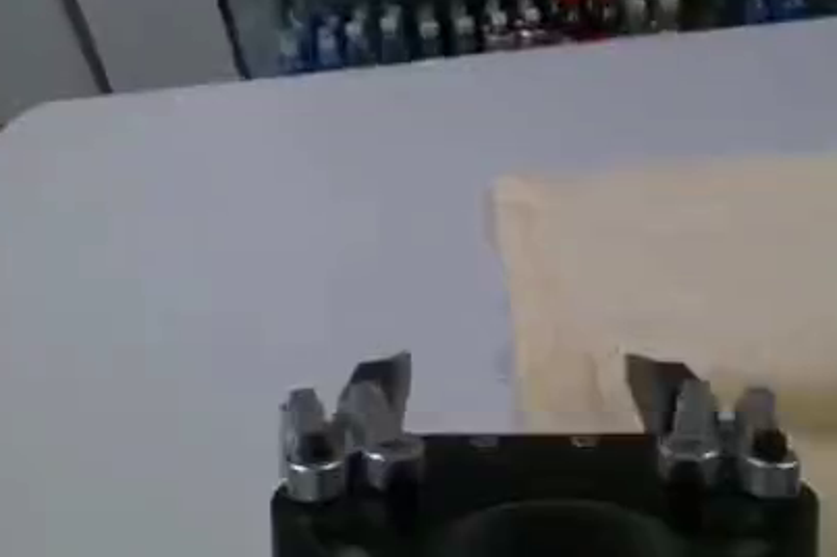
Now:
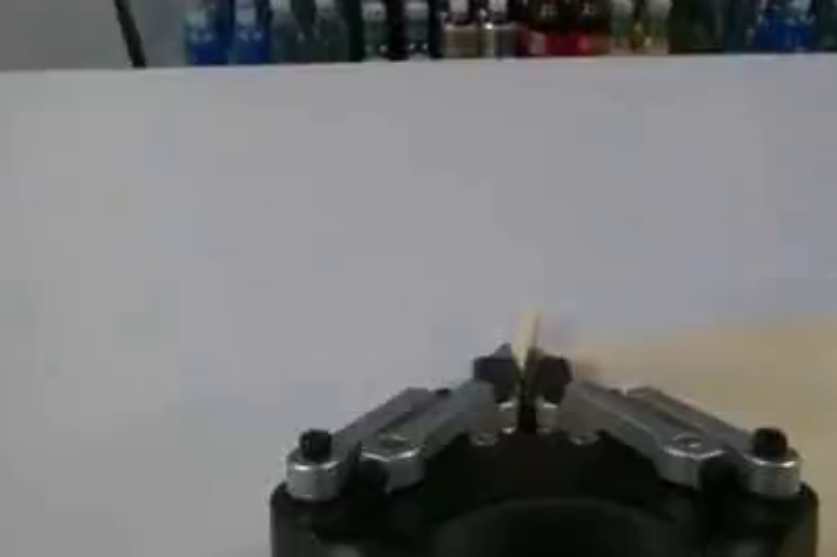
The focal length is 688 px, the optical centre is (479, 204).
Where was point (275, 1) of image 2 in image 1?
[349, 28]
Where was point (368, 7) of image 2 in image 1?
[424, 26]
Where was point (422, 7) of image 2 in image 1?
[469, 22]
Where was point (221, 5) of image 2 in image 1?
[306, 36]
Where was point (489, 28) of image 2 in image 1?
[525, 35]
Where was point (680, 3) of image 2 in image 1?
out of view
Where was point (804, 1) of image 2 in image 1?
out of view
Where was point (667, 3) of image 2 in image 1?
out of view
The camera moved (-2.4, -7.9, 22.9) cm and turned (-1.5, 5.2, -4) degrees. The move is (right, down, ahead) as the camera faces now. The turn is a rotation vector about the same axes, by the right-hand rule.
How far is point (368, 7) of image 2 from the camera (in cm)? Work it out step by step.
Match in image 1: (424, 26)
Lens distortion: small
Without the rotation = (424, 26) rotated by (1.5, -5.2, 4) degrees = (373, -1)
Disparity in y = -1 - 7 = -8 px, too small to triangulate
Depth by eye ~ 114.3 cm
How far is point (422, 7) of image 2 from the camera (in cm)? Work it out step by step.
Match in image 1: (469, 22)
Lens distortion: small
Without the rotation = (469, 22) rotated by (1.5, -5.2, 4) degrees = (420, -1)
Disparity in y = -1 - 7 = -8 px, too small to triangulate
Depth by eye ~ 115.4 cm
